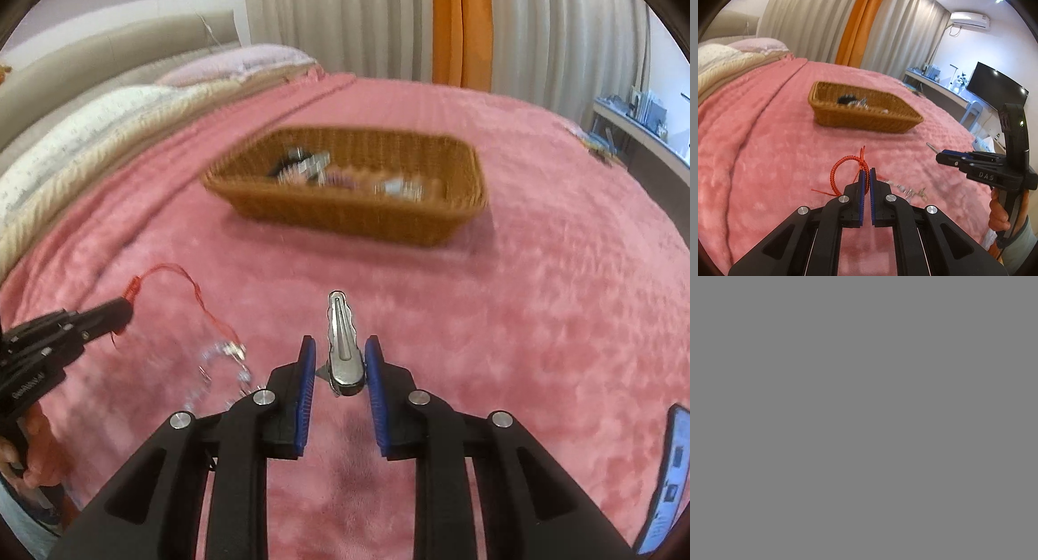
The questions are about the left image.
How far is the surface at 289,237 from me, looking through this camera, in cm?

The depth is 26.9 centimeters.

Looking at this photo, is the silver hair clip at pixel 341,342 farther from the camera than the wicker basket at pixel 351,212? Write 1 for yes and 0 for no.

0

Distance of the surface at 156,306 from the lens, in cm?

That's 21.6 centimeters.

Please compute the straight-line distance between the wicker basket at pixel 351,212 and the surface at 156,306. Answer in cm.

The distance is about 20.2 centimeters.

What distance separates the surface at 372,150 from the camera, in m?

Estimated at 0.338 meters.

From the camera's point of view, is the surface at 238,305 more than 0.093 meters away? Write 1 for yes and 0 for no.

1

